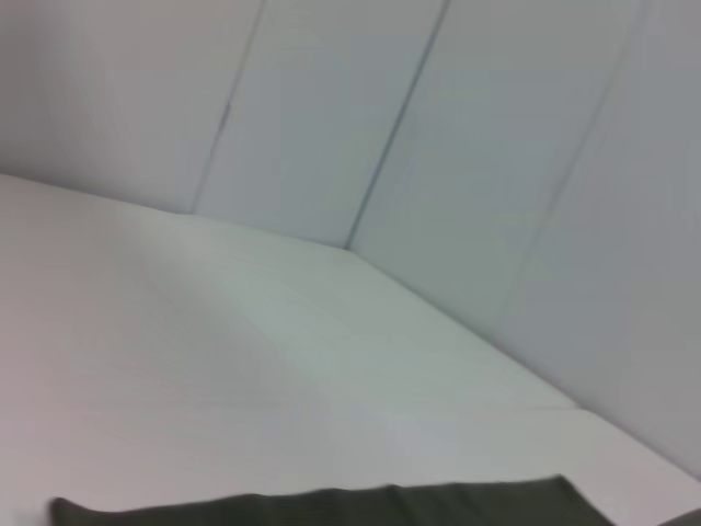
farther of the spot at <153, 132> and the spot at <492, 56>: The spot at <492, 56>.
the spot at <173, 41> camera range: 96.0cm.
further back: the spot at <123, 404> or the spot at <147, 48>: The spot at <147, 48>.
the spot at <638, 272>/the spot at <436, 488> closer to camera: The spot at <436, 488>.
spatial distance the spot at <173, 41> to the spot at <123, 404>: 63.3cm.
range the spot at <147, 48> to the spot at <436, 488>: 71.5cm.
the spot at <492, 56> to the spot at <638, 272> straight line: 46.3cm.
